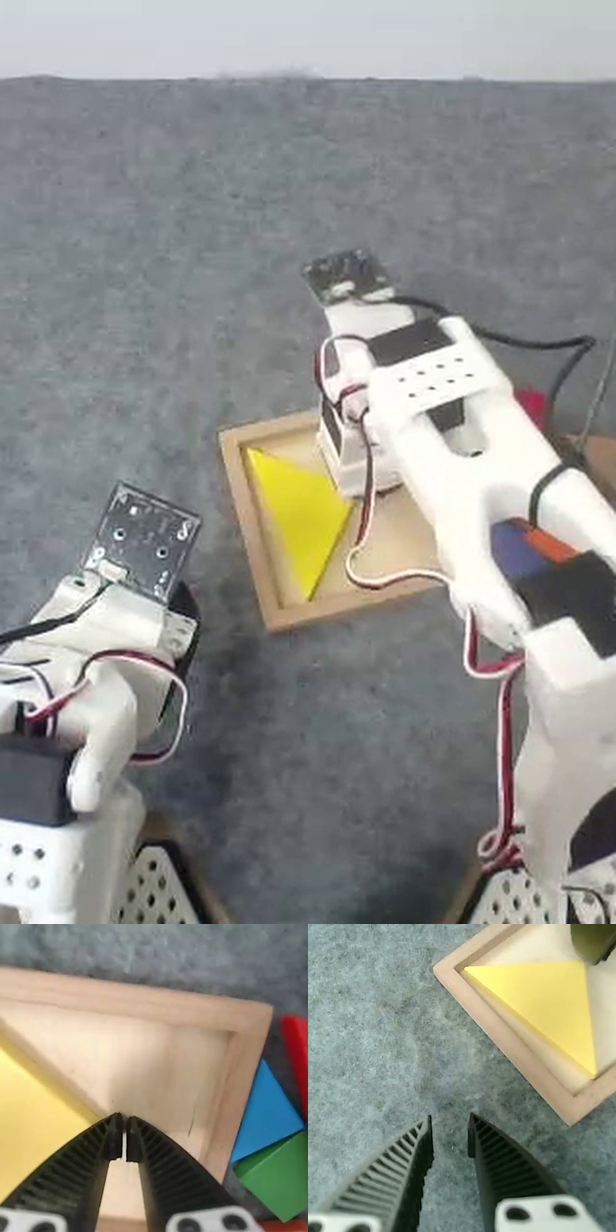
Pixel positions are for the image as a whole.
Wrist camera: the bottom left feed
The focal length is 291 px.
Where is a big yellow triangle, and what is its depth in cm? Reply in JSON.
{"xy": [12, 1098], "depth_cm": 12.0}
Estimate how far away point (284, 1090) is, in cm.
12.0
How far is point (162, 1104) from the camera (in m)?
0.12
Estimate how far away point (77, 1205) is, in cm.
8.0
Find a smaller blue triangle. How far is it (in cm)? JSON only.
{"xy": [264, 1113], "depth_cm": 11.6}
